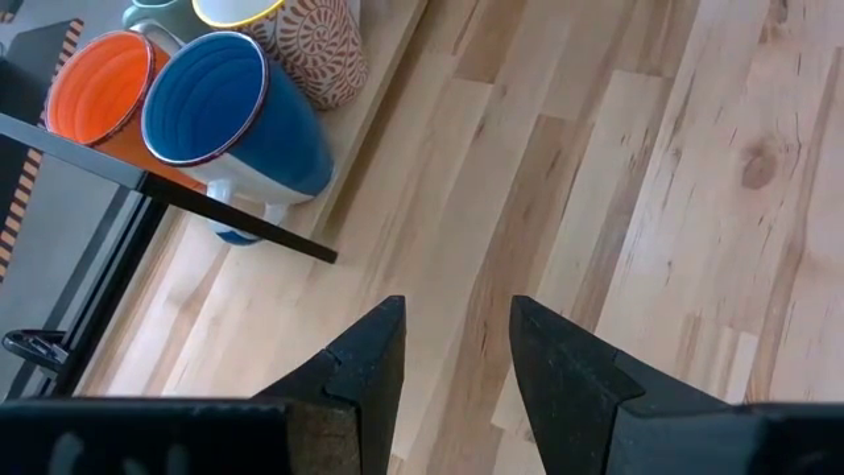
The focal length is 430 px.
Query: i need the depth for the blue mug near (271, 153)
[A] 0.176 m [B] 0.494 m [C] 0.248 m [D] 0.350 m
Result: C
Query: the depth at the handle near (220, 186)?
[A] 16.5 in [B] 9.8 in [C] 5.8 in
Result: B
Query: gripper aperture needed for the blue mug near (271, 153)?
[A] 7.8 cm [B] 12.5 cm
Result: A
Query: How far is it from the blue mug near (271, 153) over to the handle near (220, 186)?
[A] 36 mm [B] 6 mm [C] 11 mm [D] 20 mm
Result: A
